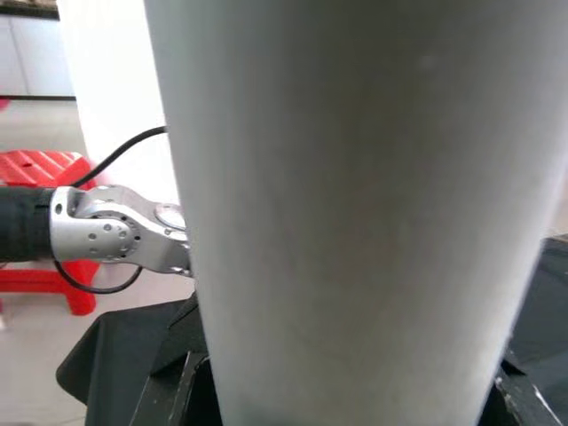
Question: Is it the point at (x=183, y=269) or the point at (x=417, y=180) that's farther from the camera?
Answer: the point at (x=183, y=269)

Question: depth from camera for the point at (x=520, y=129)
Roughly is fine.
Answer: 4 centimetres

Question: Next, the distance between the point at (x=417, y=180) and the point at (x=495, y=116). Roughly is fine.
Answer: 1 centimetre

Question: What is the distance between the point at (x=414, y=254) and the point at (x=205, y=153), measured point to point? Roughly is fine.
Answer: 3 centimetres

Question: From this vantage point, how far off is the point at (x=402, y=246)? Roughly is fine.
Answer: 5 centimetres

